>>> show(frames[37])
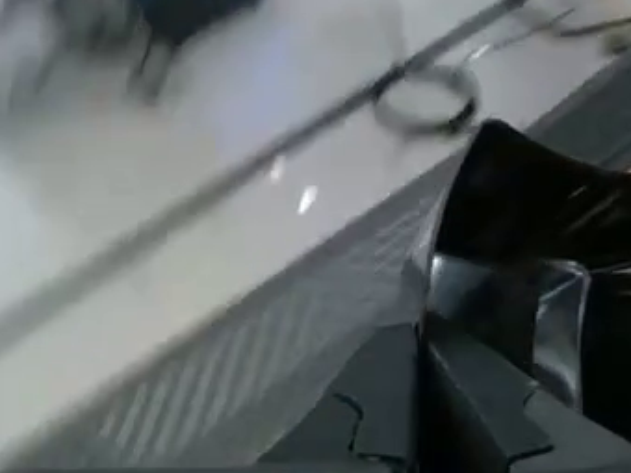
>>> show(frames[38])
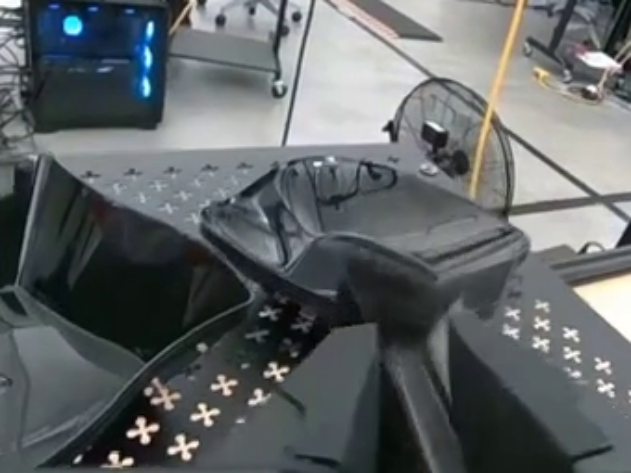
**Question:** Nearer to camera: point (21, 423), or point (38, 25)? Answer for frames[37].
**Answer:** Point (21, 423)

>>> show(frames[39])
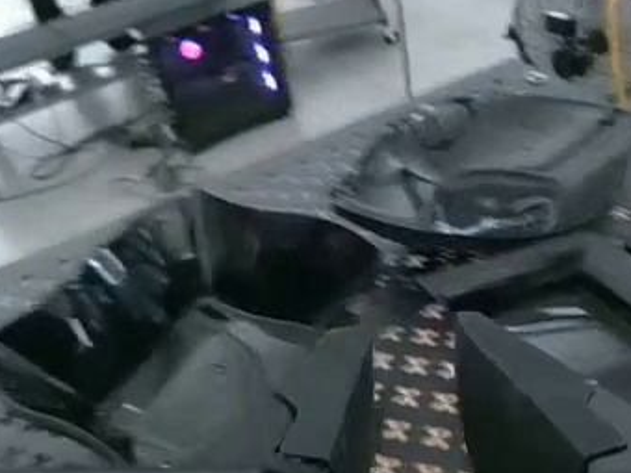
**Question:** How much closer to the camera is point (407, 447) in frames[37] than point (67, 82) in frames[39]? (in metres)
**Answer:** 2.48 m

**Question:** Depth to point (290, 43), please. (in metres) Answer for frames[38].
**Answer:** Approximately 3.56 m

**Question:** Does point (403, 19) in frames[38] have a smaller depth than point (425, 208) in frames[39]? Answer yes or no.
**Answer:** No

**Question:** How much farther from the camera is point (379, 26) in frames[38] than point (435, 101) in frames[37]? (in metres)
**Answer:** 2.56 m

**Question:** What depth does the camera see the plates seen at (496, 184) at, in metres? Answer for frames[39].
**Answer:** Approximately 0.19 m

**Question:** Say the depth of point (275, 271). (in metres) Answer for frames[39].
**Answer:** Approximately 0.20 m

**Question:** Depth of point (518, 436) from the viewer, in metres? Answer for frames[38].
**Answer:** Approximately 0.07 m

